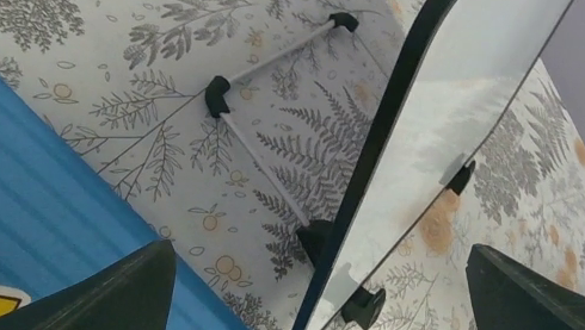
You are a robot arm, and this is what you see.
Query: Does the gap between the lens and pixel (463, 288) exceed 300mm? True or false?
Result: True
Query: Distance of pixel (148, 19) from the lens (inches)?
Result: 12.1in
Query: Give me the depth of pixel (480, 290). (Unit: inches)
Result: 5.2in
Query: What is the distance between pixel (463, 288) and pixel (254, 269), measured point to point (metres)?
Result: 0.210m
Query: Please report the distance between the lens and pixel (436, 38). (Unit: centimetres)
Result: 14.6cm
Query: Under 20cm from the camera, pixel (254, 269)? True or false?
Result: False
